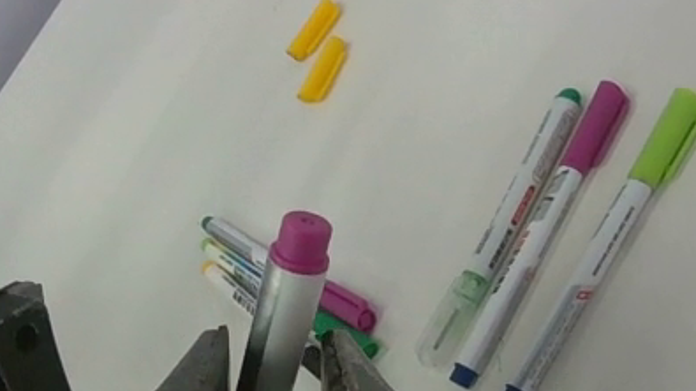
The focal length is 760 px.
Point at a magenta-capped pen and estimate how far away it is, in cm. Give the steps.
Pixel: (607, 111)
Edge pixels: (462, 386), (618, 86)
Apparent size = √((618 - 462)² + (386 - 86)²) = 338 px
Actual size ≈ 13.9 cm
Distance = focal length × actual size / apparent size = 760 × 13.9 / 338 = 31.3 cm
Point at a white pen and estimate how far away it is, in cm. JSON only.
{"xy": [684, 117], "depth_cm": 28.8}
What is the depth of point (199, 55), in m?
0.539
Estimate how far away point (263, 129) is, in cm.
45.8
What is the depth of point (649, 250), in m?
0.282
